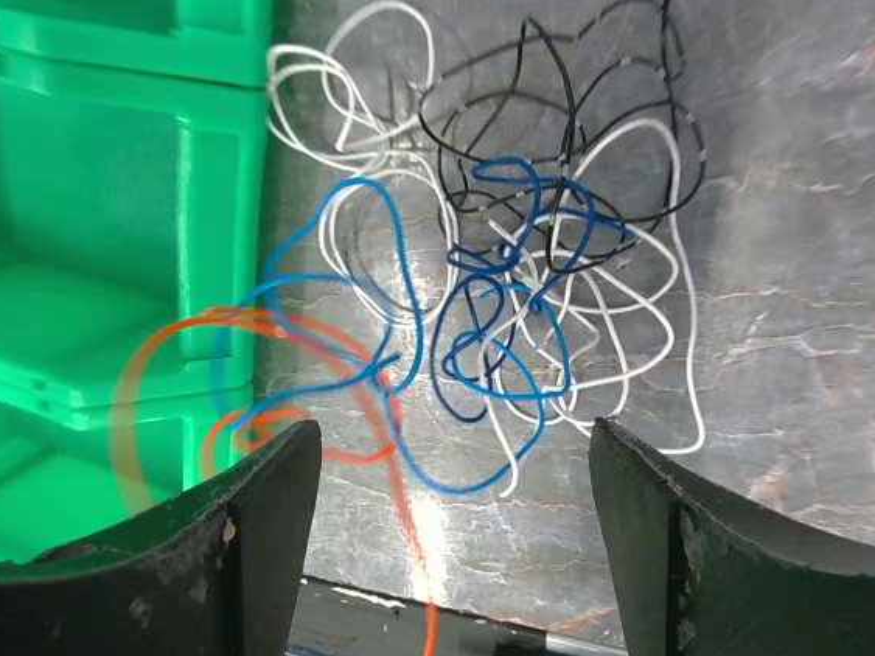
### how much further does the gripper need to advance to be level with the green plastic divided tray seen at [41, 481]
Approximately 8.5 cm

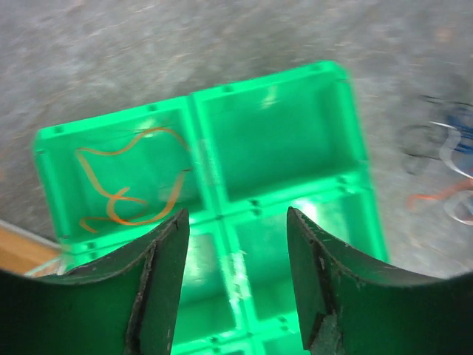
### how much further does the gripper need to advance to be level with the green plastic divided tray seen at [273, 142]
Approximately 18.2 cm

